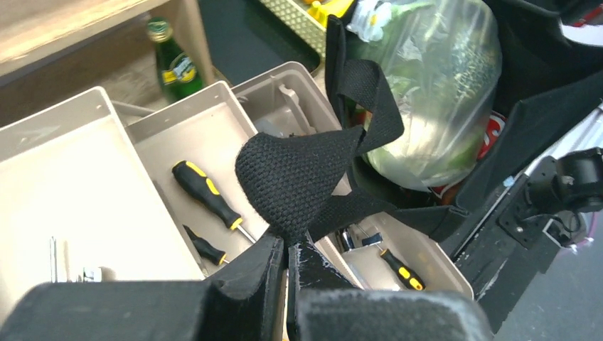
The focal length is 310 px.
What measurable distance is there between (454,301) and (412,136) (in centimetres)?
25.2

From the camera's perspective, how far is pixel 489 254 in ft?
1.71

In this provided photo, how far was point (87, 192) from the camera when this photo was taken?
0.29 metres

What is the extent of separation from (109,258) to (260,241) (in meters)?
0.23

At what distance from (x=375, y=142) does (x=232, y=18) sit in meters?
0.58

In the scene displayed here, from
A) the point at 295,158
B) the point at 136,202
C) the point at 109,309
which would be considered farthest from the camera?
the point at 136,202

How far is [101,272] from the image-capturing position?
0.26 metres

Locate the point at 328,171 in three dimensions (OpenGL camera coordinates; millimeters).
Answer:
(9, 1, -121)

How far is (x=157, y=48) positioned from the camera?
40.4 cm

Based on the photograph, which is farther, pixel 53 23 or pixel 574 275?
pixel 574 275

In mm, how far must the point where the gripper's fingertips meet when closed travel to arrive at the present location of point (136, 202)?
206

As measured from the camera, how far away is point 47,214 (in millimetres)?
279

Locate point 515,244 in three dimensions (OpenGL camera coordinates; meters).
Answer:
(0.367, -0.125, -0.532)

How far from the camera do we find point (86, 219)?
280 mm

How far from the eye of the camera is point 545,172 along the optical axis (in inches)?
22.60

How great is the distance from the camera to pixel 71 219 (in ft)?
0.92

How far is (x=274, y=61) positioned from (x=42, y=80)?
1.352 feet

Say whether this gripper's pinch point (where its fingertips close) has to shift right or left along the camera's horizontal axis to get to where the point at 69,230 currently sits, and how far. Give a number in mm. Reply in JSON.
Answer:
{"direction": "left", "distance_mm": 209}

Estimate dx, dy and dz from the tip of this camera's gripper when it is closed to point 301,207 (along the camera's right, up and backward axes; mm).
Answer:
(6, 12, 36)

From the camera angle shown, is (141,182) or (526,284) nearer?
(141,182)

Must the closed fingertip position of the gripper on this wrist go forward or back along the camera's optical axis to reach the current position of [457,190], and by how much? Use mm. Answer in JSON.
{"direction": "forward", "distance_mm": 118}

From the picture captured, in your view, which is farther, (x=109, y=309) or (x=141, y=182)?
(x=141, y=182)

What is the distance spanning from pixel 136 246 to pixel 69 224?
0.225 ft

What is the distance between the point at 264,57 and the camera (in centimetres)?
60.3

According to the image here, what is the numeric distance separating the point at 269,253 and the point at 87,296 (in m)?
0.07

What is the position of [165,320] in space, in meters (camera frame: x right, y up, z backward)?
(-0.014, -0.015, -0.031)

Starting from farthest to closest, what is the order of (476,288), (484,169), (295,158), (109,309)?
(476,288)
(484,169)
(295,158)
(109,309)
